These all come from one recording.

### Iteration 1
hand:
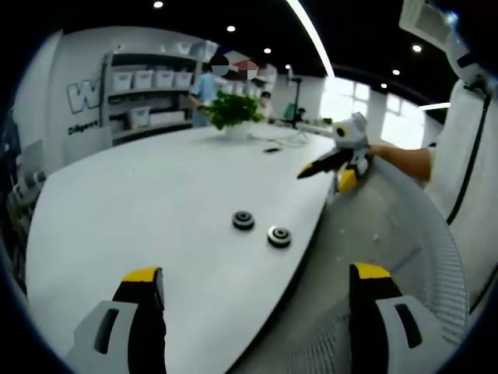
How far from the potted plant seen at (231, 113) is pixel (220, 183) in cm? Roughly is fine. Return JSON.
{"result_cm": 57}
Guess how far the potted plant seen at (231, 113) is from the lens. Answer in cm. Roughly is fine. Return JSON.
{"result_cm": 85}
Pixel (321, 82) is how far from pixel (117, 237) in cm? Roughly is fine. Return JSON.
{"result_cm": 579}

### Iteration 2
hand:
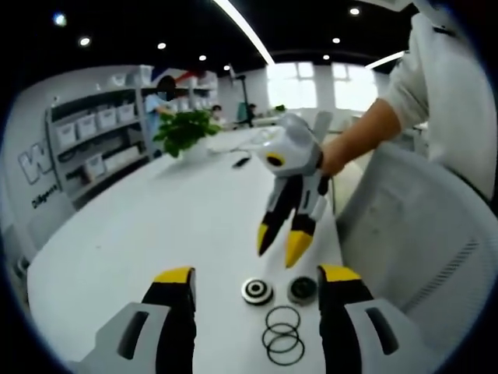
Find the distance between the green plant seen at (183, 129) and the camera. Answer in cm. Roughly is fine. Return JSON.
{"result_cm": 69}
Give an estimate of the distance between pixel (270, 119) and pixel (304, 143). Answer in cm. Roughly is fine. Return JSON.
{"result_cm": 345}
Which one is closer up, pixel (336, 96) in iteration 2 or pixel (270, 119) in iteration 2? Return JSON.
{"result": "pixel (270, 119) in iteration 2"}
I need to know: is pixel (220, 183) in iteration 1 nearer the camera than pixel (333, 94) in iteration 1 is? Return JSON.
{"result": true}
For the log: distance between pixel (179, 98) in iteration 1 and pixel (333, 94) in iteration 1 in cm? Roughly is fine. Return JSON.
{"result_cm": 436}
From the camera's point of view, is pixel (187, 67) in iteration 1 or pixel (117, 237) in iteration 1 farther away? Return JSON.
{"result": "pixel (187, 67) in iteration 1"}
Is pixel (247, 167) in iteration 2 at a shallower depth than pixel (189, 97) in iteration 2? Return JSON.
{"result": true}
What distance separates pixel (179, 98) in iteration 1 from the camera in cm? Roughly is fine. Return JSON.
{"result_cm": 246}
